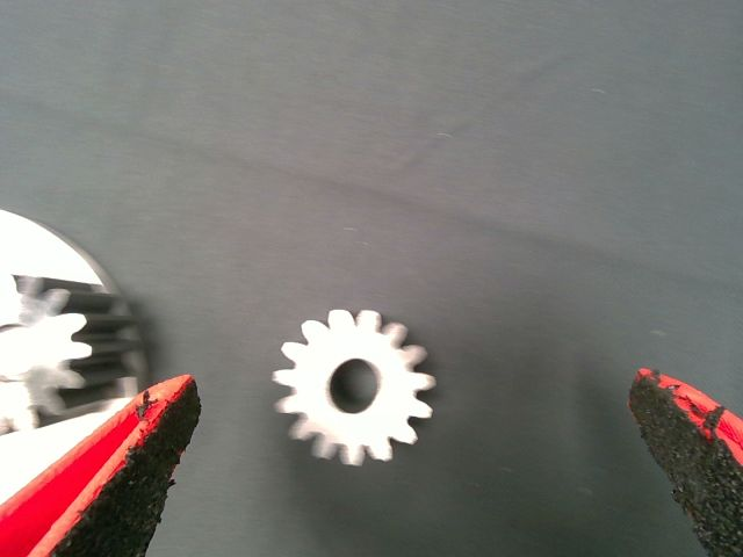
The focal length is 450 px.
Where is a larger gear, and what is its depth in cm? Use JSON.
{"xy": [350, 339], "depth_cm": 13.1}
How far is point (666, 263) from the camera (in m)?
0.154
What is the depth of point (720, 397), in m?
0.149
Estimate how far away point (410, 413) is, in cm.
12.7
